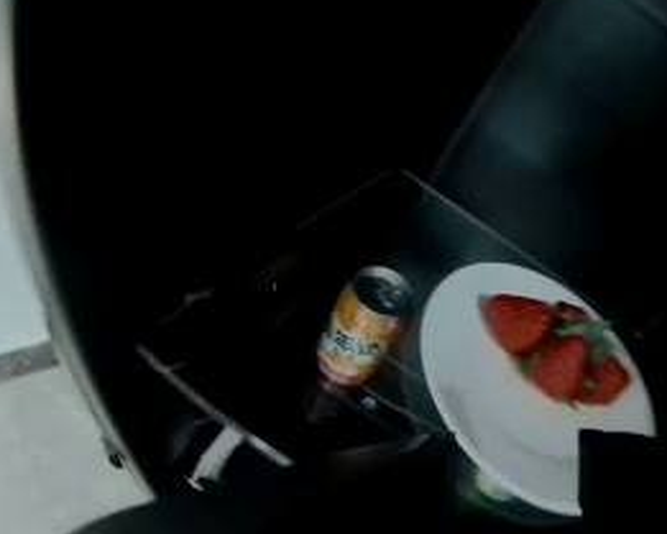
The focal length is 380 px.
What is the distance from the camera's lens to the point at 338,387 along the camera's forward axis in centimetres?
39.9

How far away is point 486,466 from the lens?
135 mm

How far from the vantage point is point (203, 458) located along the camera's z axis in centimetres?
30.8

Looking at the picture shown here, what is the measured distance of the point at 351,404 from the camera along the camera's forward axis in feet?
1.321

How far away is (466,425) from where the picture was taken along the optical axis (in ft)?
0.495

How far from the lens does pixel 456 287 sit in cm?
20.2

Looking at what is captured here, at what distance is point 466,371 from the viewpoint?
0.174m

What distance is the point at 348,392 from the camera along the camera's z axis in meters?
0.403

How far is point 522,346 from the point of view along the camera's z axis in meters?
0.179
